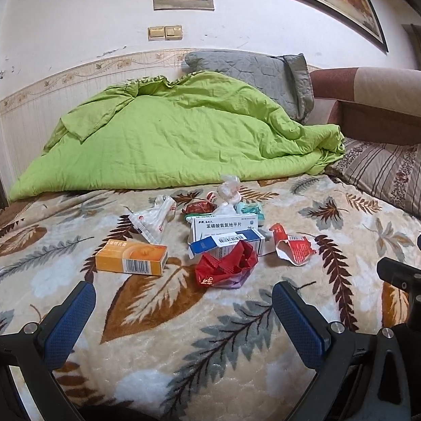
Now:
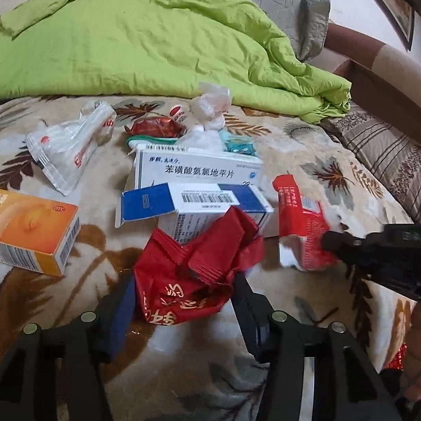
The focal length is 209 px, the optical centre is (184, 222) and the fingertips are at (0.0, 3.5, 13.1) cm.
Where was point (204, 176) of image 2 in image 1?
[226, 227]
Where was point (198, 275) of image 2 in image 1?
[224, 270]
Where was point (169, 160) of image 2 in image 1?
[207, 222]
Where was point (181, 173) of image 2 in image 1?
[214, 227]
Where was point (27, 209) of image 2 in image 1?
[140, 247]
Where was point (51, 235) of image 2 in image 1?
[157, 256]
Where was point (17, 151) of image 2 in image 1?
[117, 224]
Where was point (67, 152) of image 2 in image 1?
[155, 224]
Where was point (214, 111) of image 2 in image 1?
[231, 192]
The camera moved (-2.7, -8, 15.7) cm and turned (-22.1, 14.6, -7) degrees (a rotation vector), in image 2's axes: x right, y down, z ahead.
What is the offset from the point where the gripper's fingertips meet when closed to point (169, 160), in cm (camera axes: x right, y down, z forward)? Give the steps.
In image 1: (207, 222)
Lens distortion: too large to triangulate
Depth ≈ 15.4 cm
Right of the camera ≈ -1.2 cm
Down from the camera ≈ -4.7 cm
Offset = (right, down, depth) − fingertips = (-1.2, -4.7, 15.4) − (0.0, 3.5, 13.1) = (-1.2, -8.2, 2.3) cm
Would closing now pinch that exact spot? no
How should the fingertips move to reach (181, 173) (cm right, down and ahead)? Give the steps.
In image 1: (214, 227)
Lens distortion: too large to triangulate
Depth ≈ 16.0 cm
Right of the camera = (x − centre x) × depth / focal length = (181 − 184) × 16.0 / 209 = -0.2 cm
Down from the camera = (y − centre y) × depth / focal length = (173 − 222) × 16.0 / 209 = -3.8 cm
Offset = (right, down, depth) − fingertips = (-0.2, -3.8, 16.0) − (0.0, 3.5, 13.1) = (-0.2, -7.3, 2.9) cm
Would closing now pinch that exact spot? no
